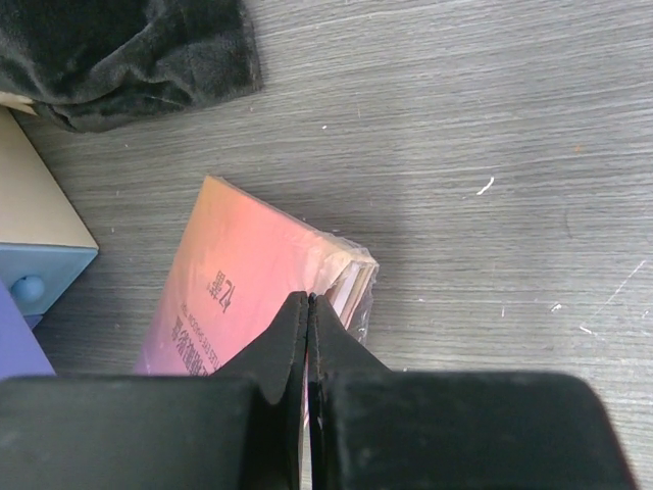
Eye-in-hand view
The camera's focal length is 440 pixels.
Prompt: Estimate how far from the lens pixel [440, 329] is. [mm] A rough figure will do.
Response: 246 mm

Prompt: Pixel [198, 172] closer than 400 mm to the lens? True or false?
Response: True

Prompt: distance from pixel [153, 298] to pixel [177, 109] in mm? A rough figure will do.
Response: 132 mm

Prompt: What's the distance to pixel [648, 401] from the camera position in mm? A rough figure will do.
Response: 214 mm

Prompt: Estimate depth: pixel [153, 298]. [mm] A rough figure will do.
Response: 308 mm

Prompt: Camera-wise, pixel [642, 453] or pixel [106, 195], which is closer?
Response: Pixel [642, 453]

